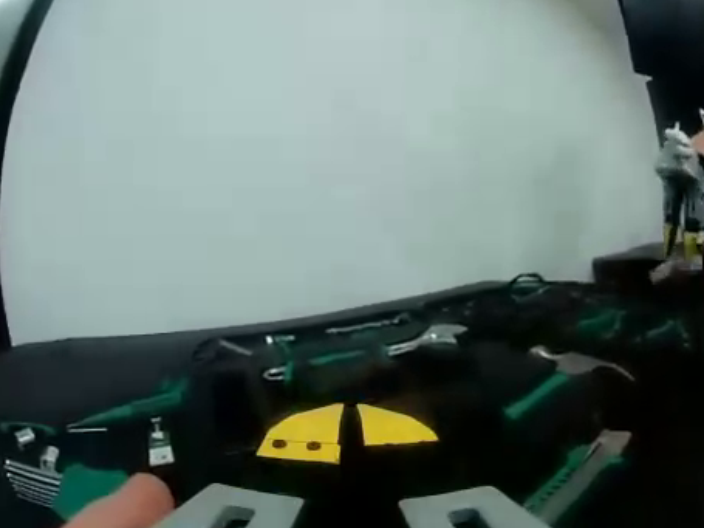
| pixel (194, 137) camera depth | 54.7 centimeters. |
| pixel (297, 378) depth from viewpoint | 23.1 centimeters. |
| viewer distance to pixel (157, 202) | 52.5 centimeters. |
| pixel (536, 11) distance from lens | 97.4 centimeters. |
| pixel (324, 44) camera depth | 64.4 centimeters. |
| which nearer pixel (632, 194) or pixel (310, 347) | Pixel (310, 347). |
